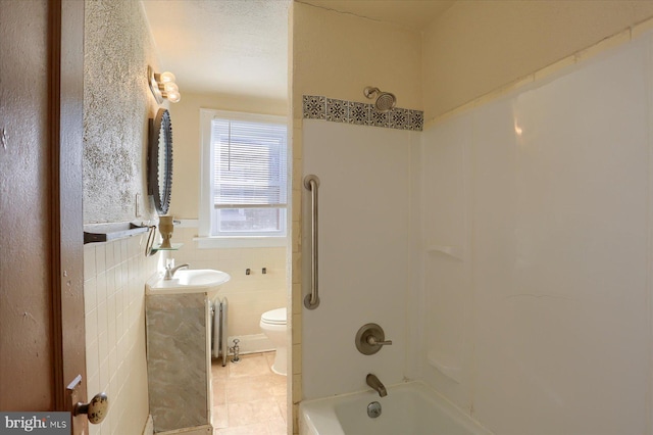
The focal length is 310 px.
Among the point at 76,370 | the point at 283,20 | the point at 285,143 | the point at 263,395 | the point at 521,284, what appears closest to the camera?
the point at 76,370

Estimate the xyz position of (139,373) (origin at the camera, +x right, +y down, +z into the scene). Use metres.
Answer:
(-1.00, 0.84, 1.66)

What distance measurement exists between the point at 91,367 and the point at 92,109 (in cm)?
84

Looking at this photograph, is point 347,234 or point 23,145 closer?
point 23,145

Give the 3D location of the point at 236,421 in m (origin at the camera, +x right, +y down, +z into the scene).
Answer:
(-0.60, 1.36, 2.07)

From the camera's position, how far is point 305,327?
1.49 m

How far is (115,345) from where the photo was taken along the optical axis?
128 cm

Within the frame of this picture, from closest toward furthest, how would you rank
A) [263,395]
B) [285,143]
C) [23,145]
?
[23,145], [263,395], [285,143]

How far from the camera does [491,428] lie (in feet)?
4.16

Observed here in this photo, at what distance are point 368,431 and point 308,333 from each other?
0.56 meters

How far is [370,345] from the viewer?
1588 millimetres

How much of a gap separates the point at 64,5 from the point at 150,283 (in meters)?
1.69

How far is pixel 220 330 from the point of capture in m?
2.92

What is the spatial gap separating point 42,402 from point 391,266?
1.39 meters

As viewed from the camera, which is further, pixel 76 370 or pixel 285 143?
pixel 285 143

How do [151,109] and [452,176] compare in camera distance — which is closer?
[452,176]

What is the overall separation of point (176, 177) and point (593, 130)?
2990 millimetres

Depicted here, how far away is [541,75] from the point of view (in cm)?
110

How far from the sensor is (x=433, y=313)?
1613 millimetres

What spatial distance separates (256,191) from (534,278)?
2.58 metres

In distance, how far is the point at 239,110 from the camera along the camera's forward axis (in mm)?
3107

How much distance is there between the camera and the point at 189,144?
2.96 meters

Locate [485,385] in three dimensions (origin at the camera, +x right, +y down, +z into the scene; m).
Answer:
(0.67, 0.70, 1.30)
